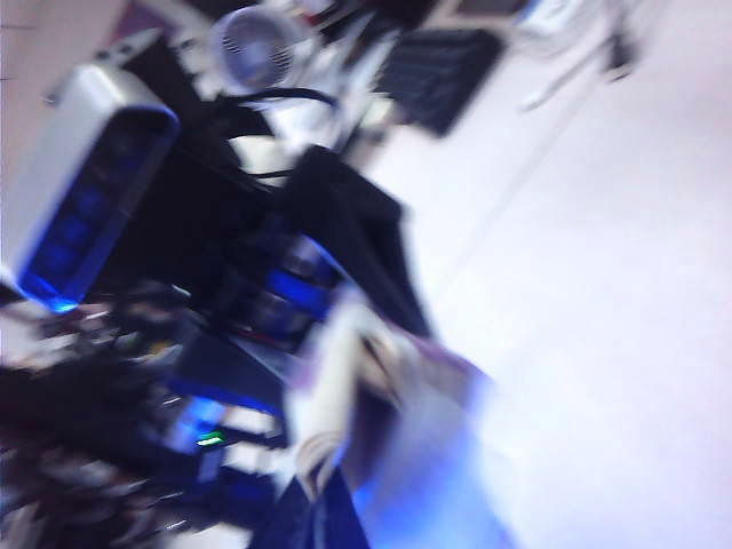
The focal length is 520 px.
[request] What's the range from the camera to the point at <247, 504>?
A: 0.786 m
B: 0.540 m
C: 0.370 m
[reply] B
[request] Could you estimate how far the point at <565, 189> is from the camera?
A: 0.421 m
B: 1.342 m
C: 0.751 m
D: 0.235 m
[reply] A
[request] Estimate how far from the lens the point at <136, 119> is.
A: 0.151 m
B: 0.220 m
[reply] A
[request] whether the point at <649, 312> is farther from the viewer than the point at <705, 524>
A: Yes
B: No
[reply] A
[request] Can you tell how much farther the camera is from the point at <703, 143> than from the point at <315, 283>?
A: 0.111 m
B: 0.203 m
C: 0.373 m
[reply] A
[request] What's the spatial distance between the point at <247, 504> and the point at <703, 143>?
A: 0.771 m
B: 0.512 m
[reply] B
